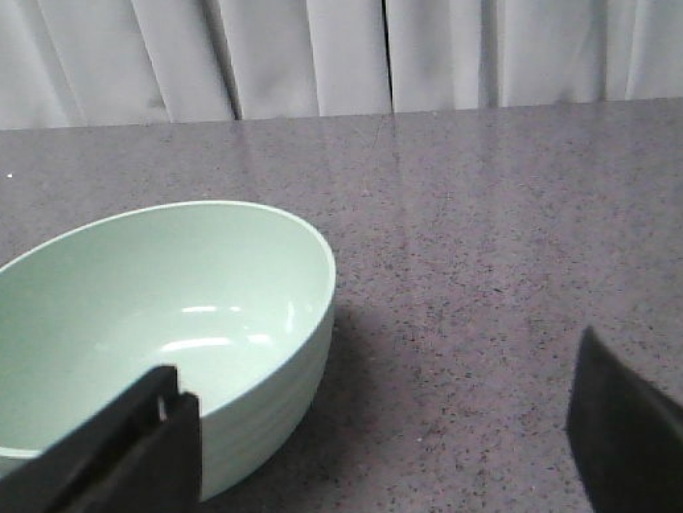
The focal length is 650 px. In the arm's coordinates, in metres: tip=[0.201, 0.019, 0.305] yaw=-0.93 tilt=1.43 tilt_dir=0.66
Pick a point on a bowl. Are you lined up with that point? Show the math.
Bowl: pixel (214, 290)
Going straight down, the gripper lands: below the picture
Gap right in the picture ≈ -0.123 m
Gap up in the picture ≈ 0.263 m
Picture right, in the arm's axes = (cos(yaw), sin(yaw)) = (cos(-0.93), sin(-0.93)) = (0.598, -0.802)
Picture up, in the arm's axes = (-sin(yaw), cos(yaw)) = (0.802, 0.598)
Move = gap right * picture right + gap up * picture up = -0.123 * (0.598, -0.802) + 0.263 * (0.802, 0.598) = (0.137, 0.256) m
Target = tip + move = (0.201, 0.019) + (0.137, 0.256) = (0.338, 0.275) m
Length of the move = sqrt(0.137^2 + 0.256^2) = 0.290 m
Lined up (within 0.02 m)? 0.290 >= 0.02, so no
